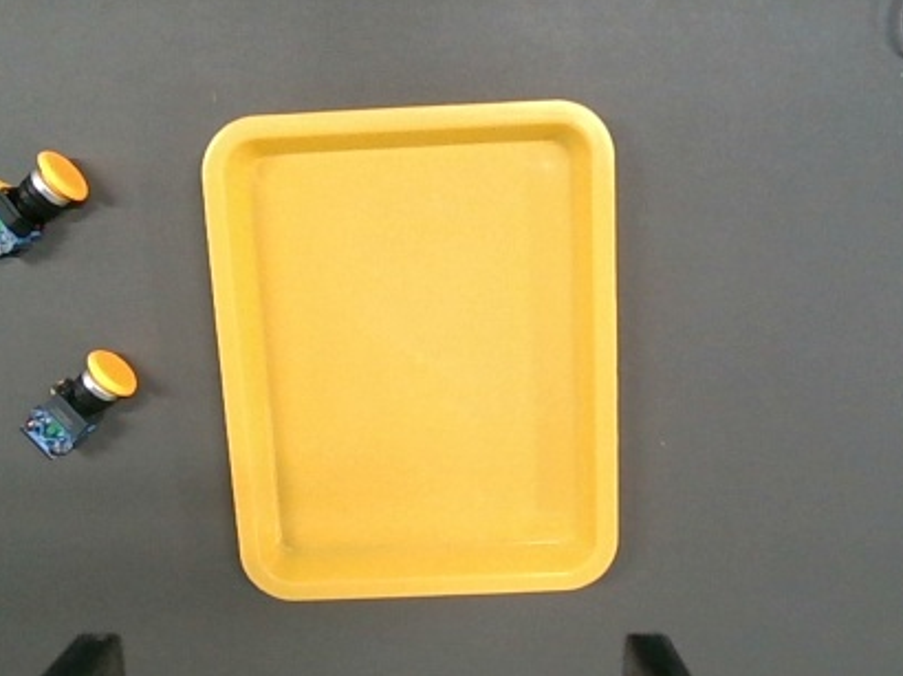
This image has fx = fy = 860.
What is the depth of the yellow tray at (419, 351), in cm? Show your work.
Real size ≈ 33.2 cm
Opposite edges: (406, 108), (423, 594)
Size in pixels = √((423 - 406)² + (594 - 108)²) = 486 px
Depth = focal length × real size / size in pixels = 860 × 33.2 / 486 = 58.7 cm
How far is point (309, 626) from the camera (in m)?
0.643
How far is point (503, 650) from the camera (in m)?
0.641
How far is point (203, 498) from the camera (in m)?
0.626
